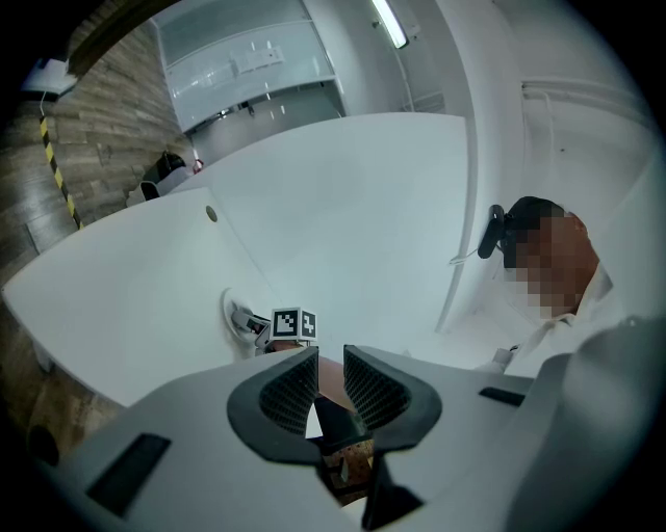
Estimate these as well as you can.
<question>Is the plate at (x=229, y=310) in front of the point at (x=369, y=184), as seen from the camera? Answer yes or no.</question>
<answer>yes</answer>
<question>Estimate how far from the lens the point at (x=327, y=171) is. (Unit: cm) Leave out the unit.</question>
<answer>57</answer>
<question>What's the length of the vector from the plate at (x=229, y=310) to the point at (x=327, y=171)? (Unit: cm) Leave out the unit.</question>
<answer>59</answer>
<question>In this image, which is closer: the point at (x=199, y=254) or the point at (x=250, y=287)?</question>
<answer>point at (x=199, y=254)</answer>
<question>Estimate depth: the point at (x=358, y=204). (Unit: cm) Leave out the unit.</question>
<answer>67</answer>
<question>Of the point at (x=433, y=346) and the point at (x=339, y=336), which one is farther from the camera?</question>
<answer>point at (x=433, y=346)</answer>
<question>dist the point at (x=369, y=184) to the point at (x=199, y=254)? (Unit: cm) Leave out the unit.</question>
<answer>68</answer>
